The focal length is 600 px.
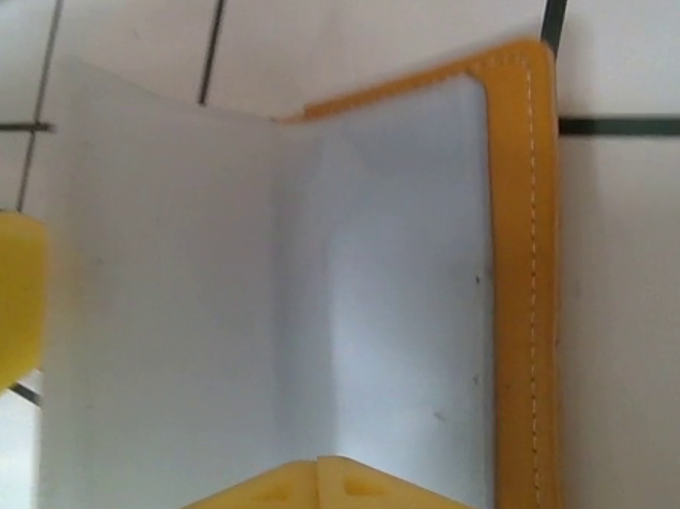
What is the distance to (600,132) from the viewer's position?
0.366 ft

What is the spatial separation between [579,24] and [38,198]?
195mm

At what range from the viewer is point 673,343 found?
100 millimetres

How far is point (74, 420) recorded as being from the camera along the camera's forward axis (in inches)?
3.93

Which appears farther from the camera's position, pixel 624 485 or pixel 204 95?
pixel 204 95

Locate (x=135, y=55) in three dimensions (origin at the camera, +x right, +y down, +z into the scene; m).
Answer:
(-0.069, -0.068, 0.200)

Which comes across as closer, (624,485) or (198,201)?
(624,485)

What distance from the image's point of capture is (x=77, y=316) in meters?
0.104

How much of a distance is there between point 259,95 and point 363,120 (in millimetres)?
42

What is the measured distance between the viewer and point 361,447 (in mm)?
122

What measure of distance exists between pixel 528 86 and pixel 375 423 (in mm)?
70

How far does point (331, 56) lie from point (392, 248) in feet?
0.186

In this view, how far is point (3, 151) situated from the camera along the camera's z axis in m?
0.246

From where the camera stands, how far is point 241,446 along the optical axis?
0.122m

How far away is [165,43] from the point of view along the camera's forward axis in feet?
0.626

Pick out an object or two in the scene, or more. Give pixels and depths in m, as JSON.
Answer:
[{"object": "card holder", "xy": [398, 295], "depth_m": 0.121}]

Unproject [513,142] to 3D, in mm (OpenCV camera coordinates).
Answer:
(31, -20, 110)
